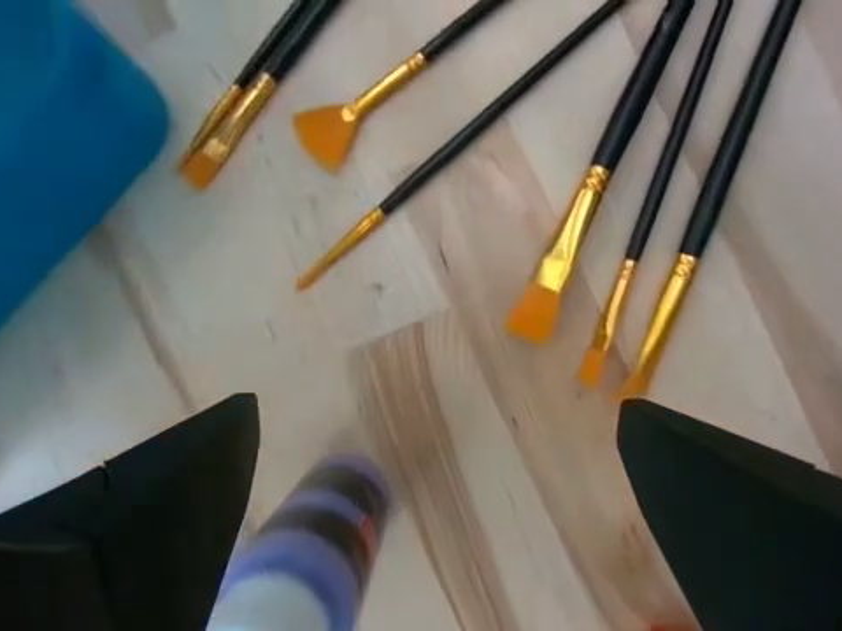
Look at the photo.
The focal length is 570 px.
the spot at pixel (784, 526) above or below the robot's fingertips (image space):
below
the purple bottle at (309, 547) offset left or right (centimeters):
left: 2.9
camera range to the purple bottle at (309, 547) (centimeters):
13.1
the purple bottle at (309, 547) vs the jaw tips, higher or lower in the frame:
lower
